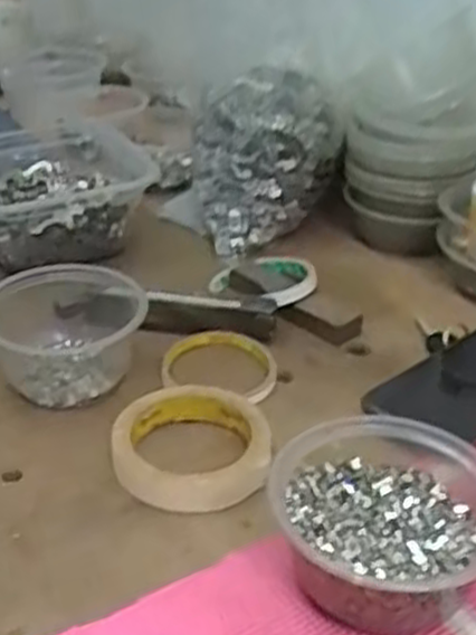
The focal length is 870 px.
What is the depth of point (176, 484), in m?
0.543
